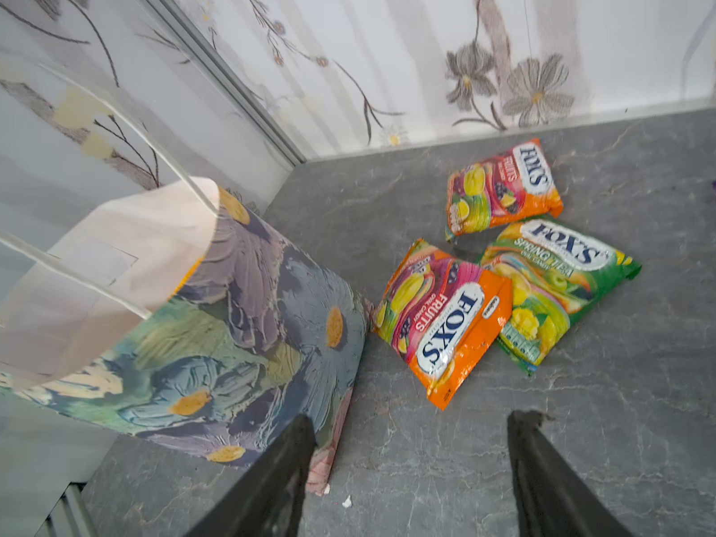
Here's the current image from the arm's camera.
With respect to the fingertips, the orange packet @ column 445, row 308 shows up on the right side of the frame.
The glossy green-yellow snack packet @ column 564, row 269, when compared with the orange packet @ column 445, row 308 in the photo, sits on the right.
